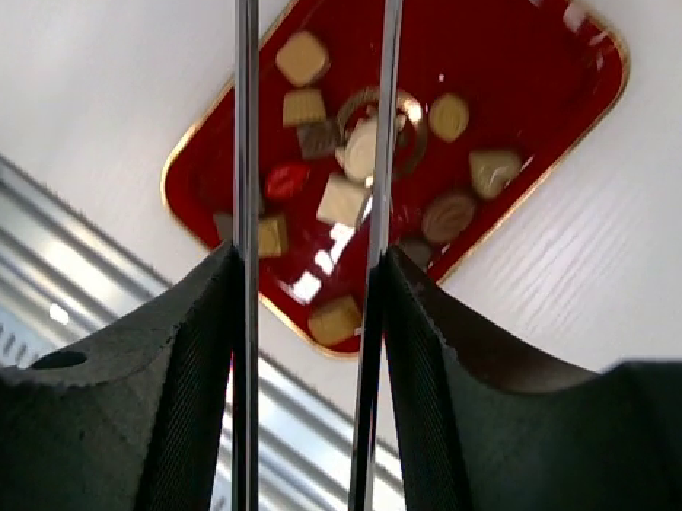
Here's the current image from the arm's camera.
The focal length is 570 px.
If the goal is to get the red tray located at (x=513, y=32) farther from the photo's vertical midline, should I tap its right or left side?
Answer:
left
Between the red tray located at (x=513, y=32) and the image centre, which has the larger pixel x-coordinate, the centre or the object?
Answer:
the object
